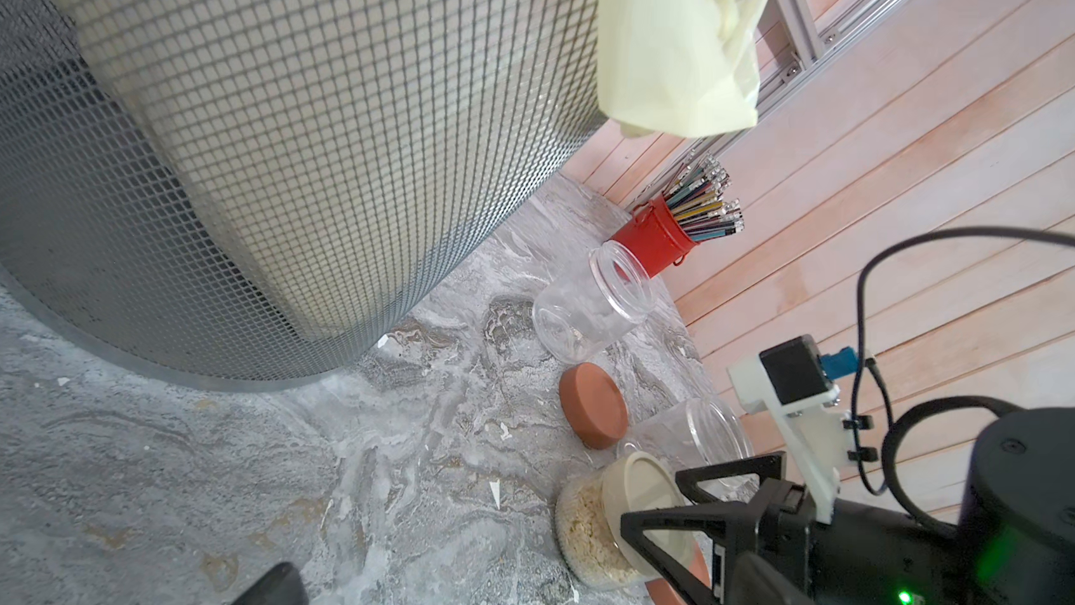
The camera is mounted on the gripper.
Relative to the photo, should the terracotta lid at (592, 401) be pushed down or up so it arrives at the jar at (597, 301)?
up
Is the jar wider than 14 cm in width? (Y/N)
N
